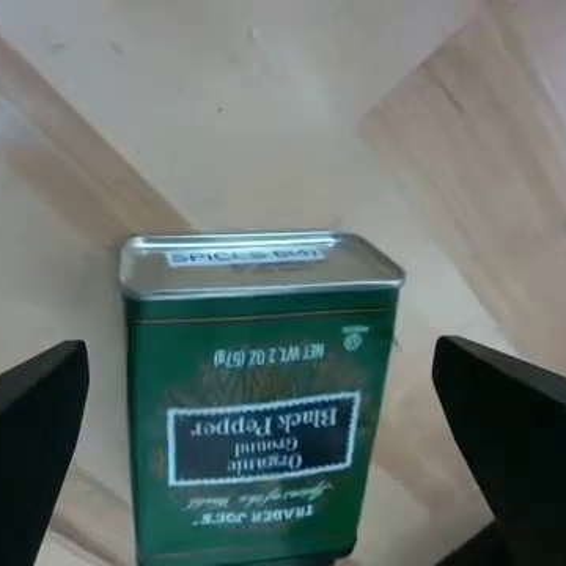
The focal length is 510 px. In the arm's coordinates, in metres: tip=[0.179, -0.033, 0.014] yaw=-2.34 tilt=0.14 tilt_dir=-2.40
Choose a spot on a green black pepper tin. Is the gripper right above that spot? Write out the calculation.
Green black pepper tin: at (261, 401)
Where the gripper would land: (274, 366)
Error right in the image ~ -0.003 m
Error up in the image ~ -0.007 m
Image right, in the arm's axes = (cos(yaw), sin(yaw)) = (cos(-2.34), sin(-2.34)) = (-0.696, -0.718)
Image up, in the arm's axes = (-sin(yaw), cos(yaw)) = (0.718, -0.696)
Move = error right * image right + error up * image up = -0.003 * (-0.696, -0.718) + (-0.007) * (0.718, -0.696) = (-0.003, 0.007) m
Goal = tip + move = (0.179, -0.033) + (-0.003, 0.007) = (0.176, -0.026) m
Distance to move = sqrt((-0.003)**2 + 0.007**2) = 0.008 m
Lined up (within 0.02 m)? 0.008 < 0.02, so yes
